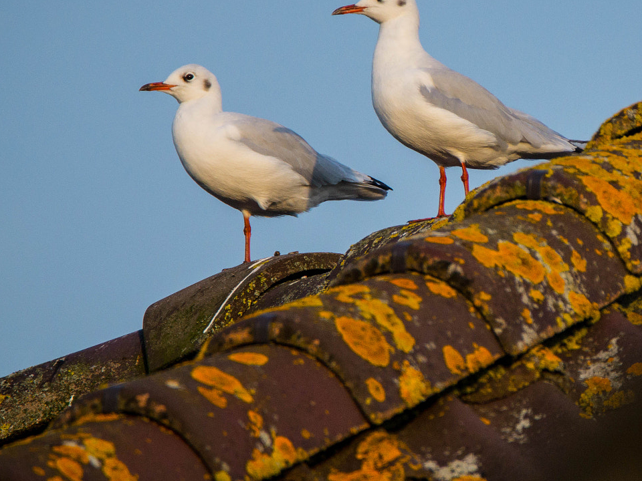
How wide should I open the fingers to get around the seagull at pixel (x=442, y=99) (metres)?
Probably around 0.133 metres.
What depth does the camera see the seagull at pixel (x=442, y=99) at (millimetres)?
Roughly 2227 millimetres from the viewpoint.
